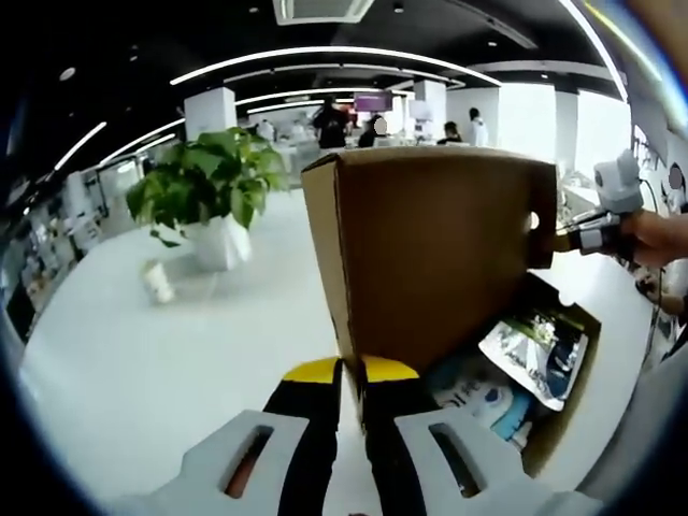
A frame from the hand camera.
[request] Work out how far pixel (x=202, y=148) is from the camera's viewpoint.
[reply] approx. 28.3 cm
[request] Work out how far pixel (x=321, y=294) is from the camera's viewpoint.
[reply] approx. 38.7 cm
[request] Work out how far pixel (x=295, y=226) is from the camera's viewpoint.
[reply] approx. 63.1 cm
[request] Work out how far pixel (x=424, y=98) is from the camera's viewpoint.
[reply] approx. 476.9 cm
[request] Work out how far pixel (x=237, y=320) is from the camera's viewpoint.
[reply] approx. 33.3 cm
